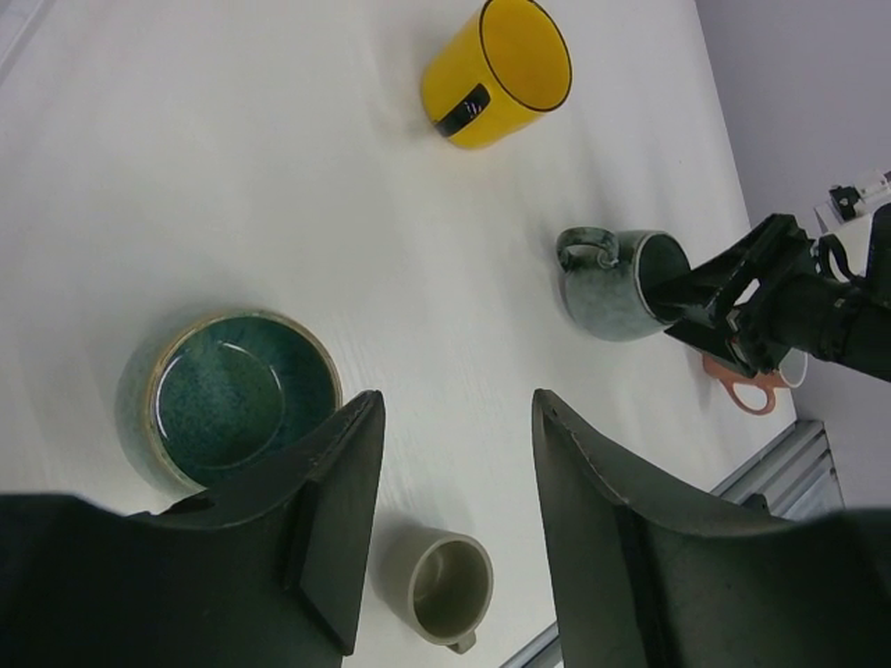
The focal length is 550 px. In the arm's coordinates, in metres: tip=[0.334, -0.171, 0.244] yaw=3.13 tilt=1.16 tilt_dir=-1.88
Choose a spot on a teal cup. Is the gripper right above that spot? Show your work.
Teal cup: at (230, 397)
Going straight down, the gripper lands at: (255, 425)
Offset right in the image ≈ -0.016 m
Offset up in the image ≈ 0.016 m
Image right, in the arm's axes = (cos(yaw), sin(yaw)) = (cos(3.13), sin(3.13)) = (-1.000, 0.012)
Image up, in the arm's axes = (-sin(yaw), cos(yaw)) = (-0.012, -1.000)
Move = offset right × image right + offset up × image up = -0.016 × (-1.000, 0.012) + 0.016 × (-0.012, -1.000) = (0.016, -0.016) m
New position = tip + move = (0.334, -0.171) + (0.016, -0.016) = (0.350, -0.187) m
Length of the move = √(0.016² + (-0.016)²) = 0.023 m
Lined up (within 0.02 m)? 0.023 ≥ 0.02, so no
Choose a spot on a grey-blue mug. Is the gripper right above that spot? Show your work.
Grey-blue mug: at (620, 285)
Going straight down, the gripper lands at: (255, 425)
Offset right in the image ≈ 0.263 m
Offset up in the image ≈ 0.116 m
Image right, in the arm's axes = (cos(yaw), sin(yaw)) = (cos(3.13), sin(3.13)) = (-1.000, 0.012)
Image up, in the arm's axes = (-sin(yaw), cos(yaw)) = (-0.012, -1.000)
Move = offset right × image right + offset up × image up = 0.263 × (-1.000, 0.012) + 0.116 × (-0.012, -1.000) = (-0.264, -0.113) m
New position = tip + move = (0.334, -0.171) + (-0.264, -0.113) = (0.070, -0.284) m
Length of the move = √((-0.264)² + (-0.113)²) = 0.287 m
Lined up (within 0.02 m)? 0.287 ≥ 0.02, so no
